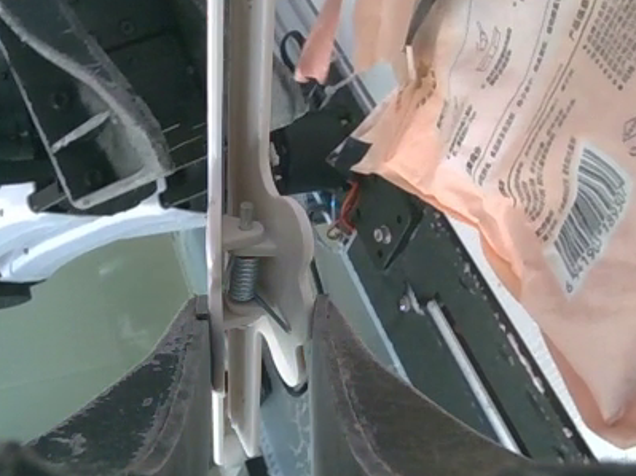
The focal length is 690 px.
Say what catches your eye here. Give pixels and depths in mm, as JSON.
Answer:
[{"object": "white clip", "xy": [241, 88], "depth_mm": 137}]

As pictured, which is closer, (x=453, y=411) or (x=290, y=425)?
(x=453, y=411)

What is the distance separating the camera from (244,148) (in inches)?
5.57

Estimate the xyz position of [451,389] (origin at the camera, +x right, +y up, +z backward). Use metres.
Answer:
(0.091, -0.104, -0.479)

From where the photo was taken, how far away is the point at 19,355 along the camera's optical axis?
5.285 feet

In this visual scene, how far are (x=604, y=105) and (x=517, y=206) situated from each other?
83 mm

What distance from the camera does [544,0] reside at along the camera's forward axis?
12.13 inches

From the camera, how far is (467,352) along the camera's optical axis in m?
0.461

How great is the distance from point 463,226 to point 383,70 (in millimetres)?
132

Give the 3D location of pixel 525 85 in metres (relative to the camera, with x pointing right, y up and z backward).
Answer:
(0.096, 0.071, -0.326)

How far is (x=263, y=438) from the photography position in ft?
2.770

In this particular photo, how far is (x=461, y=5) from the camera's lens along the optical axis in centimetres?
36.3

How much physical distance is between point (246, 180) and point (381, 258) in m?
0.388

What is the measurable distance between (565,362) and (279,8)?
0.428 m

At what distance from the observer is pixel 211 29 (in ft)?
0.418

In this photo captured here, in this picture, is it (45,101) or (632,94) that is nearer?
(45,101)

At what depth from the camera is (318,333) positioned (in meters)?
0.124

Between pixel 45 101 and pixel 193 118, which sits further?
pixel 193 118
